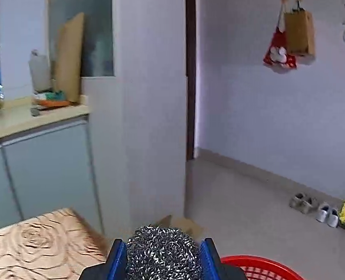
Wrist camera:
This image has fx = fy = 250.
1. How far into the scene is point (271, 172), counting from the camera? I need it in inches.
I'd estimate 79.4 inches.
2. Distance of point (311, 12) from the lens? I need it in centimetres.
About 146.0 centimetres from the camera.
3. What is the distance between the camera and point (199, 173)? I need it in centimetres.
Looks like 220.7 centimetres.
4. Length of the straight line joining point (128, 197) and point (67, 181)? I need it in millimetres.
About 301 millimetres.
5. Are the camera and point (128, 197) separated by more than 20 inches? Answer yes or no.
yes
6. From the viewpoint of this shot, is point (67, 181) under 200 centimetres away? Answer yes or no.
yes
